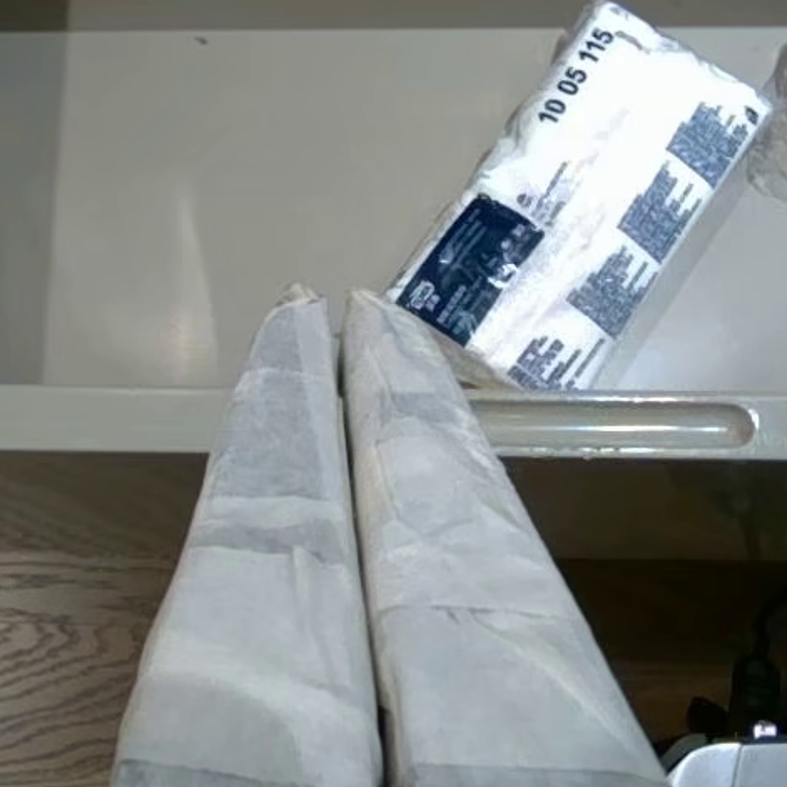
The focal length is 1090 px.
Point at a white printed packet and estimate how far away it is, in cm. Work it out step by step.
Position in the image: (537, 264)
Opposite edges: (490, 152), (661, 269)
Size in pixels = √((661 − 490)² + (269 − 152)²) = 207 px
Actual size ≈ 9.2 cm
Distance = focal length × actual size / size in pixels = 1090 × 9.2 / 207 = 48.4 cm
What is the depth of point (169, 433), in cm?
28.7
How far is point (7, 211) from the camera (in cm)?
53.5
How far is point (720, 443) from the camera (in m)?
0.282
